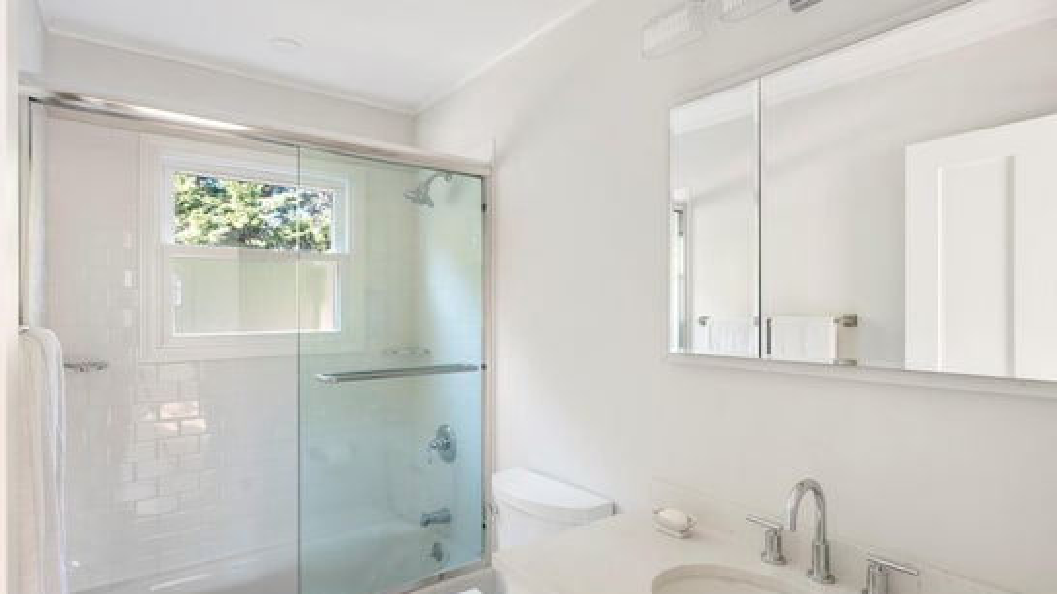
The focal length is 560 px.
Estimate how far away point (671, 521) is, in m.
1.438
